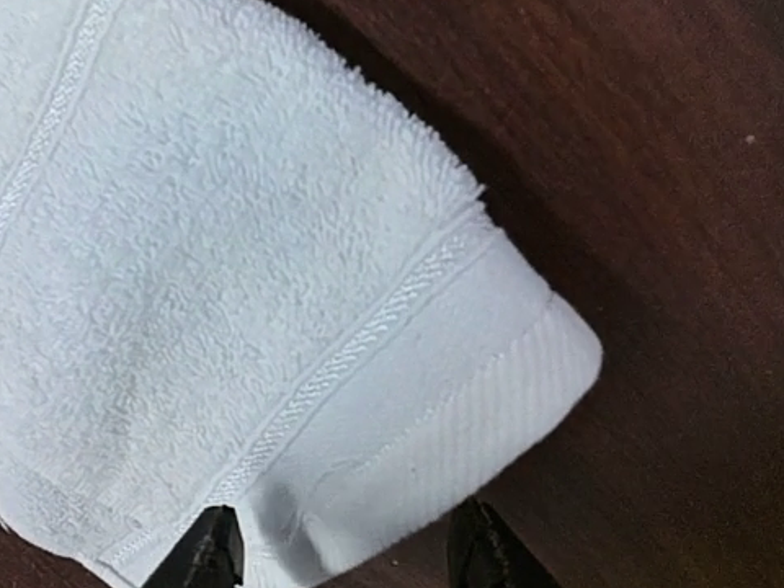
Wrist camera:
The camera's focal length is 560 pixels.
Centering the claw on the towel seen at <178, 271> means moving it 0.030 m left and 0.043 m up.
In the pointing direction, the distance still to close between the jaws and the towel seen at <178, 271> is 0.023 m.
